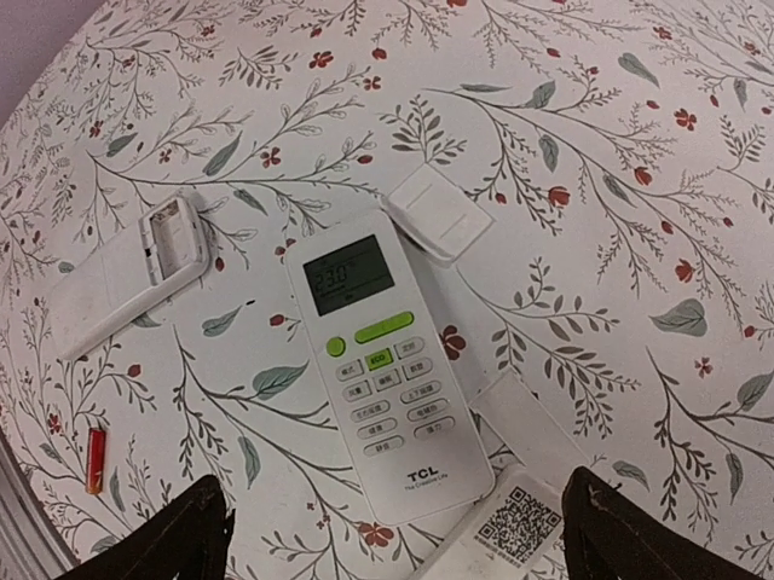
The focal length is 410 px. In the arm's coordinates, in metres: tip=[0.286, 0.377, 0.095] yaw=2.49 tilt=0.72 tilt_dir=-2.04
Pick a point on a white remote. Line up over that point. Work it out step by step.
White remote: pixel (420, 462)
Spot straight below the gripper: (420, 458)
Offset right in the image ≈ 0.000 m
Offset up in the image ≈ -0.001 m
Image right, in the arm's axes = (cos(yaw), sin(yaw)) = (cos(2.49), sin(2.49)) = (-0.795, 0.606)
Image up, in the arm's axes = (-sin(yaw), cos(yaw)) = (-0.606, -0.795)
Move = offset right × image right + offset up × image up = 0.000 × (-0.795, 0.606) + (-0.001) × (-0.606, -0.795) = (0.001, 0.001) m
New position = tip + move = (0.286, 0.377) + (0.001, 0.001) = (0.287, 0.378) m
Length of the move = √(0.001² + 0.001²) = 0.001 m
Already lined up (within 0.02 m)? 0.001 < 0.02, so yes
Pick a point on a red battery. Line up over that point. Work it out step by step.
Red battery: pixel (94, 464)
Spot straight below the gripper: (420, 458)
Offset right in the image ≈ -0.198 m
Offset up in the image ≈ -0.024 m
Image right, in the arm's axes = (cos(yaw), sin(yaw)) = (cos(2.49), sin(2.49)) = (-0.795, 0.606)
Image up, in the arm's axes = (-sin(yaw), cos(yaw)) = (-0.606, -0.795)
Move = offset right × image right + offset up × image up = -0.198 × (-0.795, 0.606) + (-0.024) × (-0.606, -0.795) = (0.172, -0.101) m
New position = tip + move = (0.286, 0.377) + (0.172, -0.101) = (0.458, 0.276) m
Length of the move = √(0.172² + (-0.101)²) = 0.199 m
Already lined up (within 0.02 m)? 0.199 ≥ 0.02, so no
